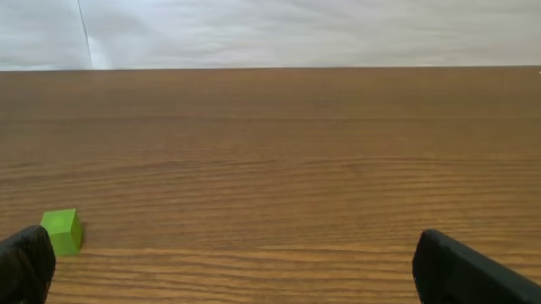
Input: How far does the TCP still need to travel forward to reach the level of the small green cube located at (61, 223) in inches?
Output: Something like 5.2 in.
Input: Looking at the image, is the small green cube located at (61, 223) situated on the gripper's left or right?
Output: Left, I think.
